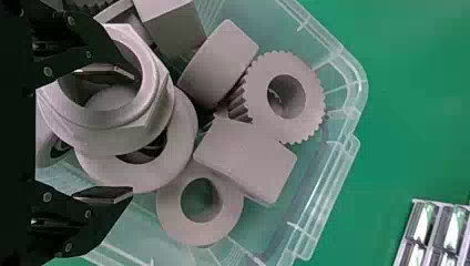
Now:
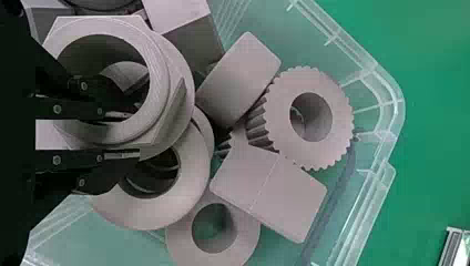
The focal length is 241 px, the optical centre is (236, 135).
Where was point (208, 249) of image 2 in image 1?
[196, 219]
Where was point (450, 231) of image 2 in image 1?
[415, 202]
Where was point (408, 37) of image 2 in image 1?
[379, 25]
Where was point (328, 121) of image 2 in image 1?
[302, 100]
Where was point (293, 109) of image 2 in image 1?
[271, 91]
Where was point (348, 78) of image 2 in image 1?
[319, 61]
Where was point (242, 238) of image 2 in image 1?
[226, 209]
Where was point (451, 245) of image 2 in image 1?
[415, 215]
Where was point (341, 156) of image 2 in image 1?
[314, 132]
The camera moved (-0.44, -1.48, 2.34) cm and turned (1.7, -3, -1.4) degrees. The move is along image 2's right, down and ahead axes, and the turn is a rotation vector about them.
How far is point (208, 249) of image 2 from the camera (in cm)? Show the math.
In image 1: (196, 219)
Lens distortion: small
Corrected for the turn = (196, 219) rotated by (-1.7, 3, 1.4) degrees = (206, 226)
Disparity in y = 226 - 249 = -23 px
Pixels from centre = 226 - 135 = 91 px
Depth = (focal length * move down - pixels from centre * move ahead) / disparity = (241 * (-1.48) - 91 * 2.34) / (-23) = (-356.68 - 212.94) / (-23) = -569.62 / (-23) = 24.8 cm
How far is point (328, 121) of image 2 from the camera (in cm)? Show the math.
In image 1: (302, 100)
Lens distortion: small
Corrected for the turn = (302, 100) rotated by (-1.7, 3, 1.4) degrees = (316, 109)
Disparity in x = 316 - 328 = -12 px
Pixels from centre = 316 - 236 = 80 px
Depth = (focal length * move right - pixels from centre * move ahead) / disparity = (241 * (-0.44) - 80 * 2.34) / (-12) = (-106.04 - 187.2) / (-12) = -293.24 / (-12) = 24.4 cm
